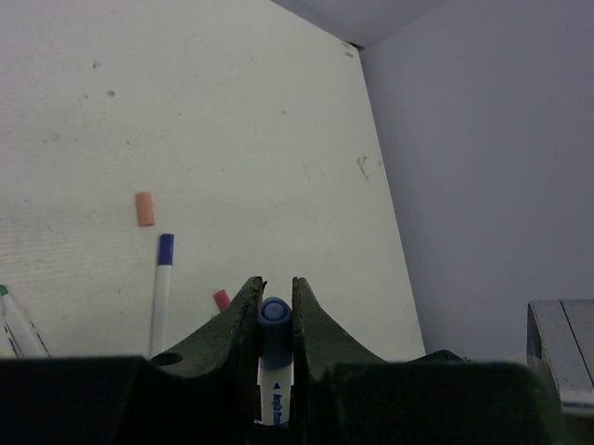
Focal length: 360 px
1. Depth of pixel [535, 63] from the viewer, in centimetres? A rough figure will do. Digits only.
62
2. Distance between pixel [477, 263] and pixel [206, 244] please
(Unit: centimetres) A rough figure will do. Digits only.
54
3. Is it pixel [206, 244] or pixel [507, 406] that's farther from the camera?
pixel [206, 244]
4. If you measured from the camera, would pixel [150, 79] or pixel [19, 349] be closer?
pixel [19, 349]
5. Pixel [535, 63] and pixel [150, 79]: distance, in centimetres? A rough figure will do. Digits only.
62
6. which of pixel [203, 177] and pixel [477, 263] does the camera see from farther away
pixel [477, 263]
7. how far is pixel [507, 406] from pixel [19, 349] in real life
(Unit: centimetres) A rough figure will do. Digits only.
31
